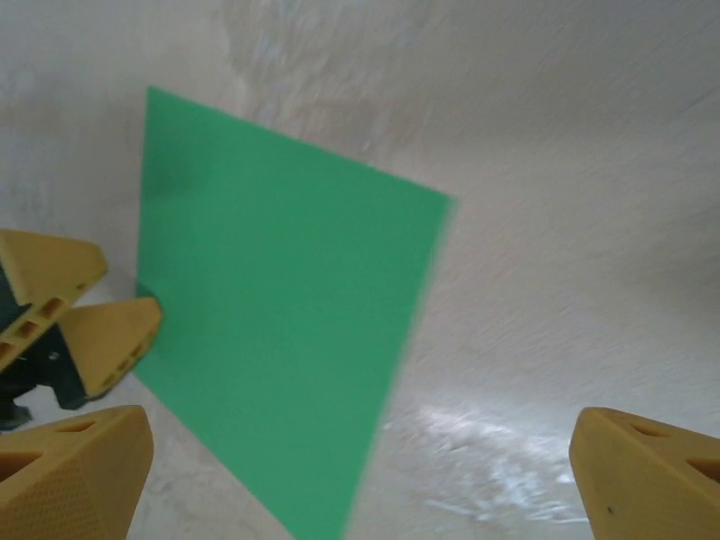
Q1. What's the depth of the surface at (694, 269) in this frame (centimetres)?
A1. 11.3 cm, roughly.

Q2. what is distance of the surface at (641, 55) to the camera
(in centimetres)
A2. Close to 11.3 cm.

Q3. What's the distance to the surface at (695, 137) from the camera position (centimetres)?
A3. Around 10.9 cm.

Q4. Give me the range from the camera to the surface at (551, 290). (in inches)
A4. Around 5.3 in.

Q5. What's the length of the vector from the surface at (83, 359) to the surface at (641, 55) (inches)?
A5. I get 11.8 in.

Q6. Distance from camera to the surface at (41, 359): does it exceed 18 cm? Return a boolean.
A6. true

